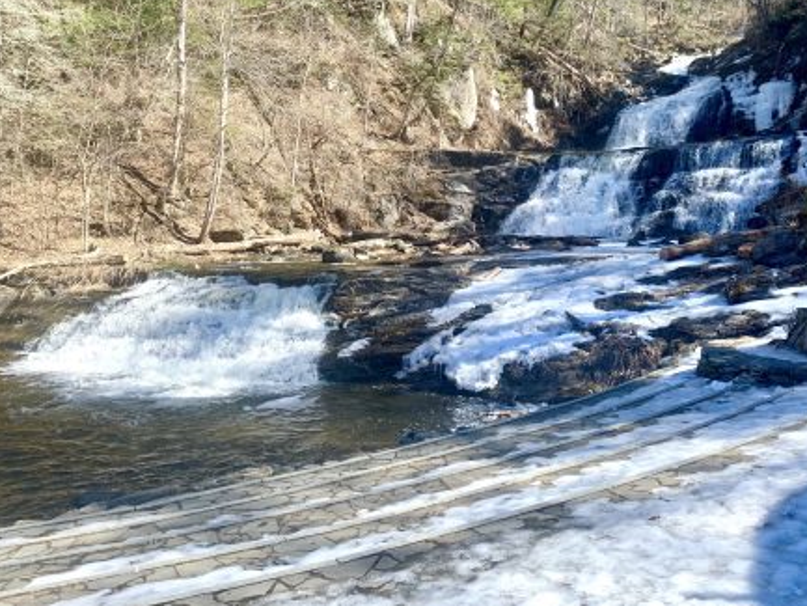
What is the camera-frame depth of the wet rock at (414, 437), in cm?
813.3
